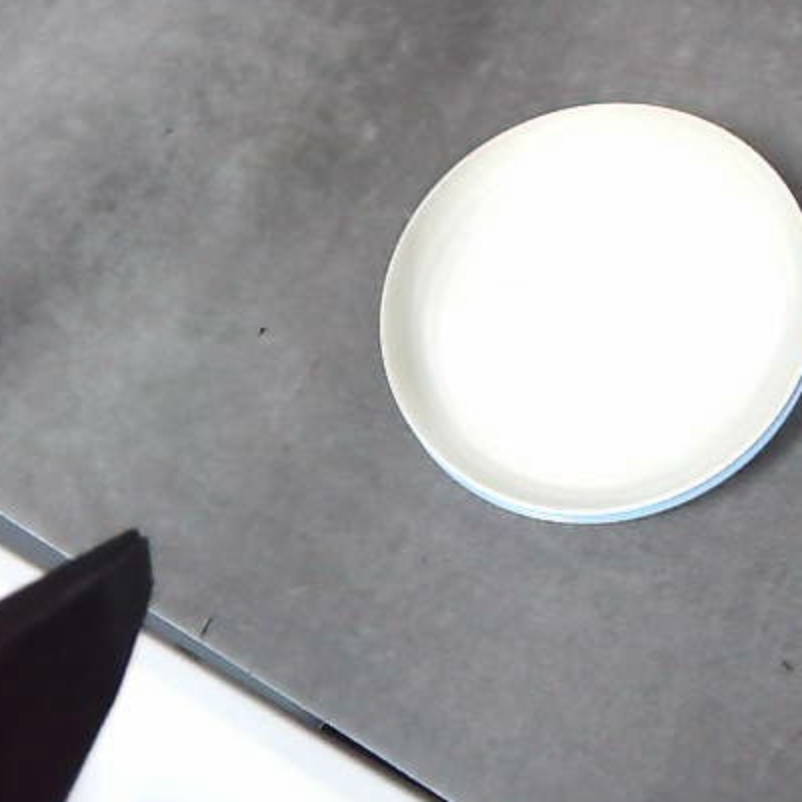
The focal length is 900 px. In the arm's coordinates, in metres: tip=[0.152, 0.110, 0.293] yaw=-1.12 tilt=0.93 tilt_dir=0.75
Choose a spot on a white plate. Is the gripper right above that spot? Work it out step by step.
White plate: at (601, 311)
Going straight down, the gripper lands at: (733, 740)
Gap right in the picture ~ -0.037 m
Gap up in the picture ~ 0.189 m
Picture right, in the arm's axes = (cos(yaw), sin(yaw)) = (cos(-1.12), sin(-1.12)) = (0.436, -0.900)
Picture up, in the arm's axes = (-sin(yaw), cos(yaw)) = (0.900, 0.436)
Move = gap right * picture right + gap up * picture up = -0.037 * (0.436, -0.900) + 0.189 * (0.900, 0.436) = (0.154, 0.116) m
New position = tip + move = (0.152, 0.110) + (0.154, 0.116) = (0.306, 0.226) m
Distance to move = sqrt(0.154**2 + 0.116**2) = 0.193 m
Lined up (within 0.02 m)? 0.193 >= 0.02, so no
